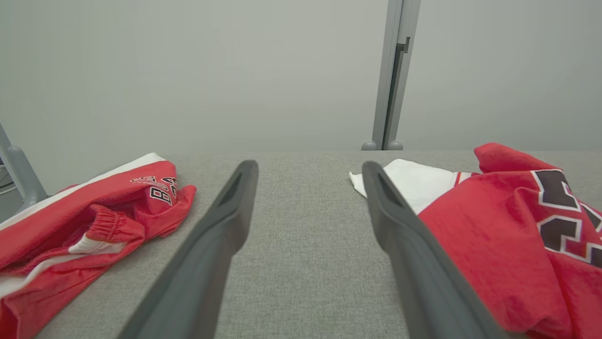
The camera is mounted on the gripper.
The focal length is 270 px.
[INFO] depth of the surface at <334, 89> (centimetres): 64.1
[INFO] the surface at <160, 117> distance to camera (centimetres): 70.0
[INFO] range offset the surface at <414, 75> behind the surface at <299, 183> (centimetres): 26.7
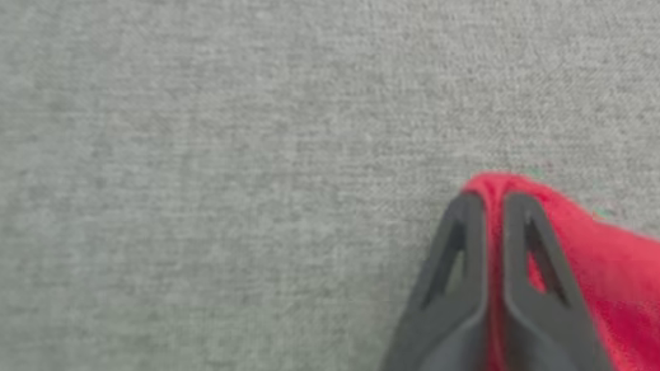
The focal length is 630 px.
[INFO] depth of the surface at <51, 187> (centimetres): 11.9
[INFO] the surface at <131, 101> distance to camera (centimetres): 12.6
